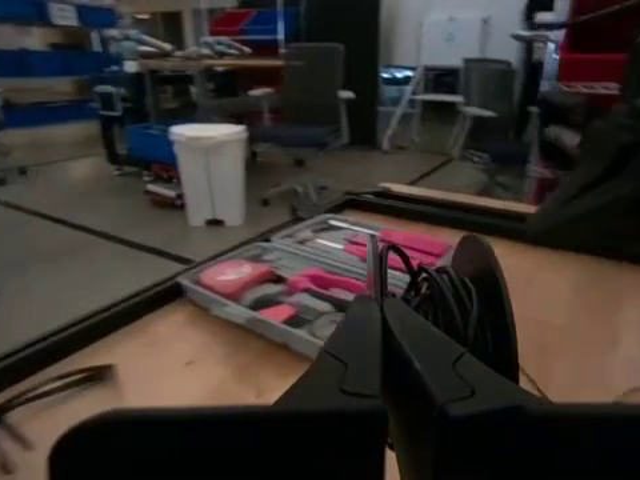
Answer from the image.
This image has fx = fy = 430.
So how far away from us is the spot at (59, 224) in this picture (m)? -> It's about 2.848 meters away.
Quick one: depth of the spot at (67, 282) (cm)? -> The spot at (67, 282) sits about 210.7 centimeters away.
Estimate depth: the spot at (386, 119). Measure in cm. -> About 482.8 centimeters.
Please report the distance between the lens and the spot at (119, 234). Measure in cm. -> 268.6 centimeters or so.
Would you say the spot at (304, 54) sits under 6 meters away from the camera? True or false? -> True.
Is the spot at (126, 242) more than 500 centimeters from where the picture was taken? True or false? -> False.
